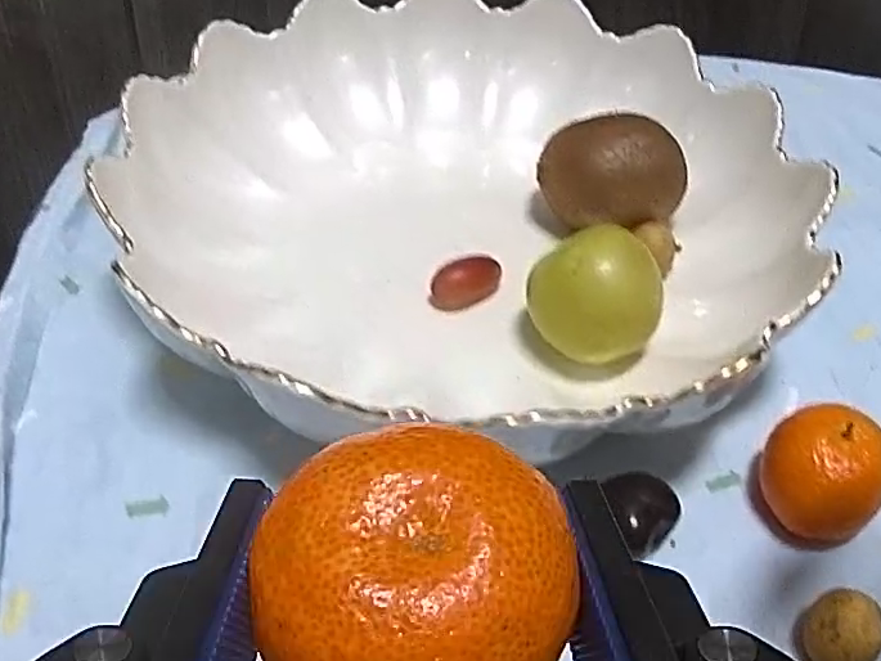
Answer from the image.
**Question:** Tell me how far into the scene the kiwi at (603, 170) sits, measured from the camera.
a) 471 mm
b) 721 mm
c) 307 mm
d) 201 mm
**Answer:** c

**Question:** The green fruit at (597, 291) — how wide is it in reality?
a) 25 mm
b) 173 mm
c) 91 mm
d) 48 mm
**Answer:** d

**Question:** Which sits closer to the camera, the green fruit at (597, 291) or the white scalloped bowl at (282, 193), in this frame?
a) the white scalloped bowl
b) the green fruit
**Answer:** b

